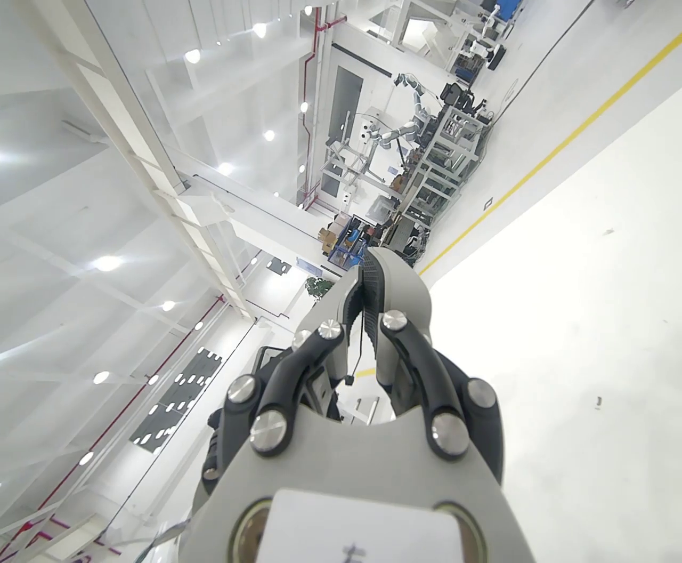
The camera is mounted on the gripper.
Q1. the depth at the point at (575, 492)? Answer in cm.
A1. ~20.5 cm

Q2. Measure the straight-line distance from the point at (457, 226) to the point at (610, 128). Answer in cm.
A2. ~172.8 cm

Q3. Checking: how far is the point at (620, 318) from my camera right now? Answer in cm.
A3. ~23.9 cm

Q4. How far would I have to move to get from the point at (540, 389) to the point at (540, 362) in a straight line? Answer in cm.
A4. ~3.2 cm

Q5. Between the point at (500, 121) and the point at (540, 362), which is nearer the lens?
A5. the point at (540, 362)

